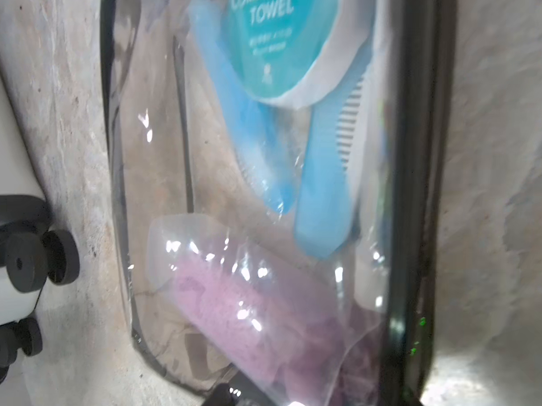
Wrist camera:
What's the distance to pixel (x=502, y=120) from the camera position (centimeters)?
8.4 centimeters
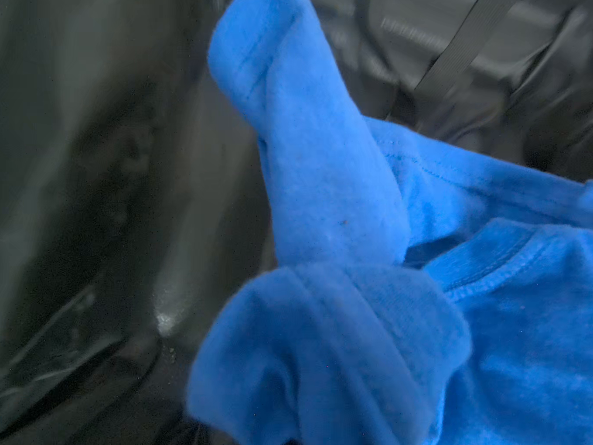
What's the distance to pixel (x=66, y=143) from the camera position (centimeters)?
12.7 centimeters
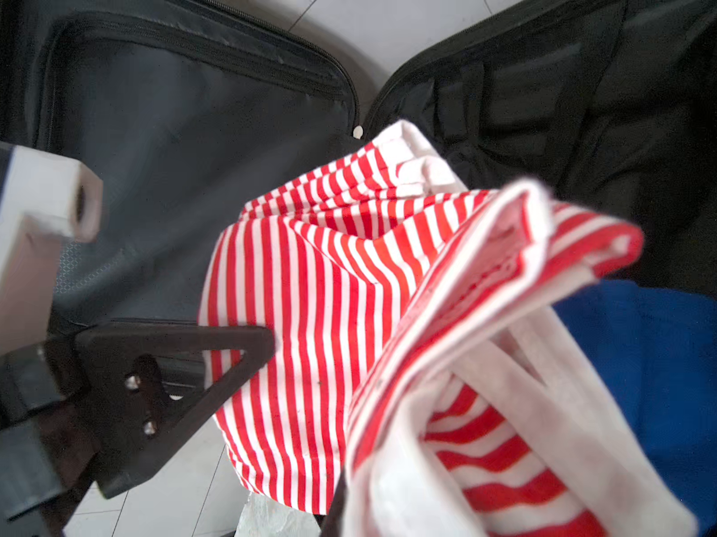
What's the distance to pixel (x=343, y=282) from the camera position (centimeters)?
17.6 centimeters
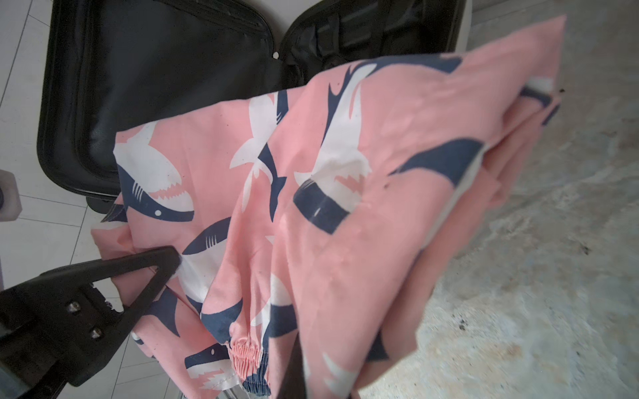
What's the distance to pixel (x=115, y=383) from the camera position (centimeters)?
53.5 centimeters
